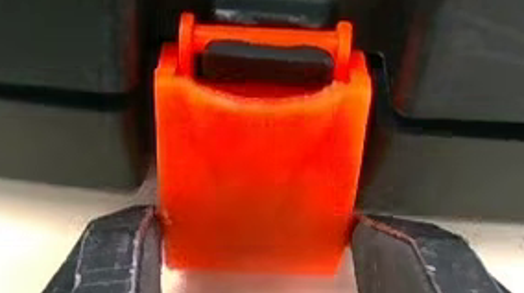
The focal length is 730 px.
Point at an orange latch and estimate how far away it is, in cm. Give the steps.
Location: (259, 105)
Endpoints: (158, 140), (362, 150)
Apparent size = √((362 - 158)² + (150 - 140)²) = 204 px
Real size ≈ 2.6 cm
Distance from the camera = focal length × real size / apparent size = 730 × 2.6 / 204 = 9.3 cm
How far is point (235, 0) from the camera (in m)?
0.090
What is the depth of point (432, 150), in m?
0.099
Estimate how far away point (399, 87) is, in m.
0.092
